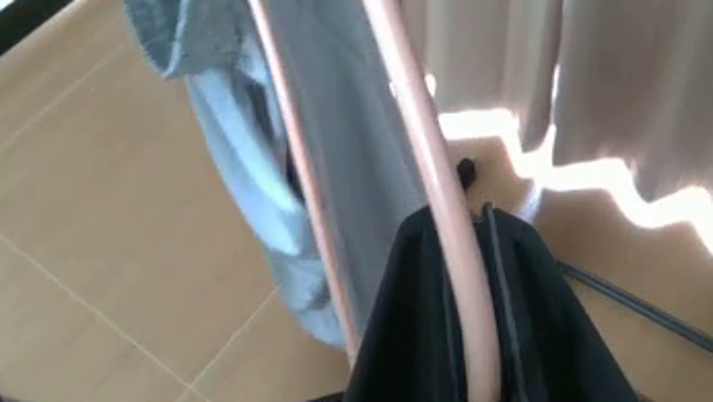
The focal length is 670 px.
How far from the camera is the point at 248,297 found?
1.303 m

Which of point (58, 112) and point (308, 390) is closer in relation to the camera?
point (308, 390)

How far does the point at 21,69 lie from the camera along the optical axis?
1.728 metres

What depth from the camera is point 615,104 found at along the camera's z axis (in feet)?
3.640

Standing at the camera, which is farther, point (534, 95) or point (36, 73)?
point (36, 73)

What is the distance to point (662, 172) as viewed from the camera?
116.0cm

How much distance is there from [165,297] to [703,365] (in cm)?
98.6

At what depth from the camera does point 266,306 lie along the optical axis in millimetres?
1287

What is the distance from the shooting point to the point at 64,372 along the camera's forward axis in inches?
50.28

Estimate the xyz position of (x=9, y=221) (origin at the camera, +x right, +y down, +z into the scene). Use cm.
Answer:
(-72.9, 4.7, 149.1)

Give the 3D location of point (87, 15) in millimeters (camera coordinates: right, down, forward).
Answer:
(-655, -452, 1762)

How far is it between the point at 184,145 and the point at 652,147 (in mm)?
949

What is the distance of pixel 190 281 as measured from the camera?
134.5cm

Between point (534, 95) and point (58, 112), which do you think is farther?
point (58, 112)

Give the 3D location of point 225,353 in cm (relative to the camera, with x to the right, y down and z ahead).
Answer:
(-23.9, 28.3, 125.2)

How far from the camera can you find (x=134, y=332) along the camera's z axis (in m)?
1.305

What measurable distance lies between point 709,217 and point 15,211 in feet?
4.597

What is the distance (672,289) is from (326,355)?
2.040ft

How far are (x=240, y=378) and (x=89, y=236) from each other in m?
0.469

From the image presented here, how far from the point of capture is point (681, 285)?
1.114 m

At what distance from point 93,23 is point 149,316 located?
2.674 ft
